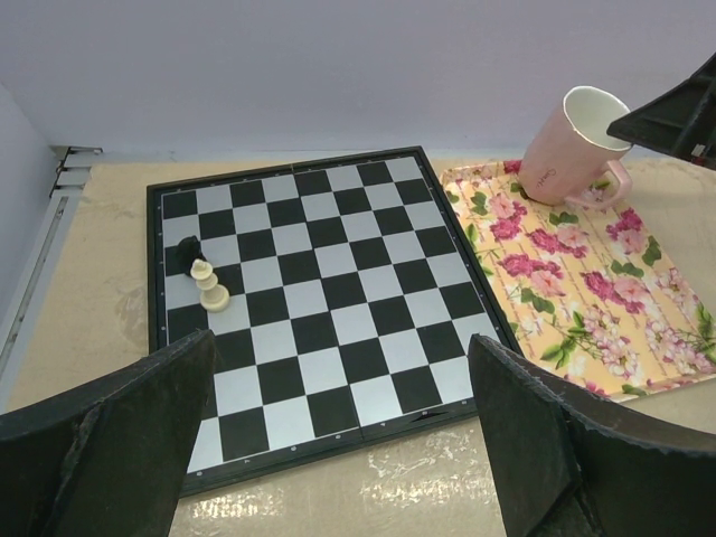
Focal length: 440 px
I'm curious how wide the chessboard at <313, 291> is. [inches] 12.3 in wide.
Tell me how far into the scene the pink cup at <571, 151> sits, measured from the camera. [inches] Maybe 16.8 in.
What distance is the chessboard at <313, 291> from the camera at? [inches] It's about 16.1 in away.
